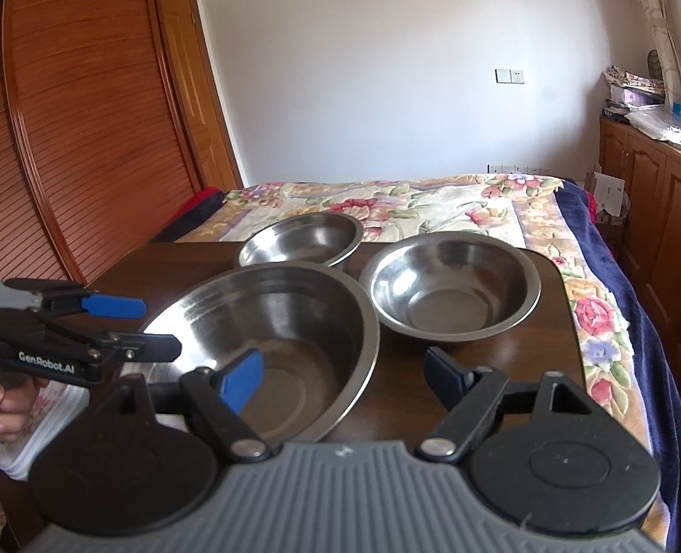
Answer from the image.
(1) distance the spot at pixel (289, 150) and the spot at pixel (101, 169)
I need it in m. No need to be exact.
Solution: 1.47 metres.
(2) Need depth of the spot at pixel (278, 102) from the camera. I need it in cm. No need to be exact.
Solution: 194 centimetres.
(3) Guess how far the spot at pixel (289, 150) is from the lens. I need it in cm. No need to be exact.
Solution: 214 centimetres.
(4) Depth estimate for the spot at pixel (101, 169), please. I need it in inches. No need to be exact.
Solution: 33 inches.
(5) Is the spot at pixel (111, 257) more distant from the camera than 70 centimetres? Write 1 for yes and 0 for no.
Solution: 1
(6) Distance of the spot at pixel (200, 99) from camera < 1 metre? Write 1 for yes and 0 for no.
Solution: 0
